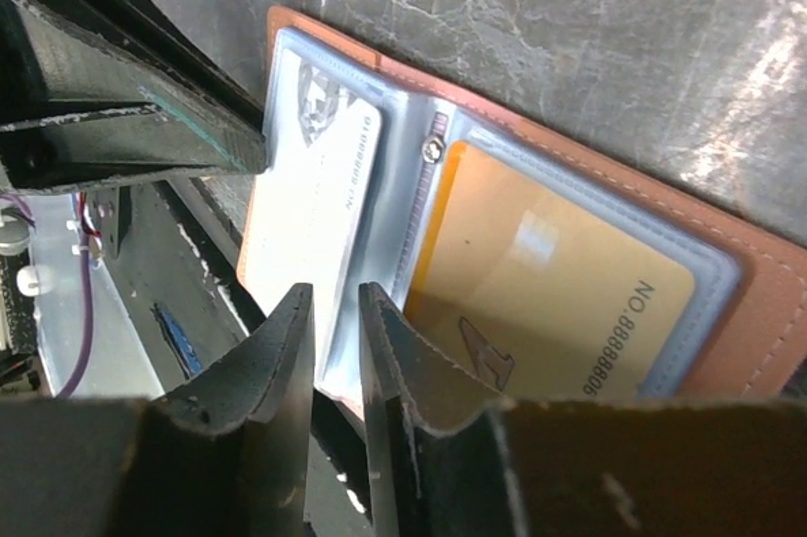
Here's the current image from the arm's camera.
Question: Give the sideways direction in the photo in which the yellow-orange card must be moved to align with the gripper.
Answer: Left

Question: Which way does the card holder @ x=787, y=299 need to move, left or right, to be horizontally centred in the photo?
Answer: Left

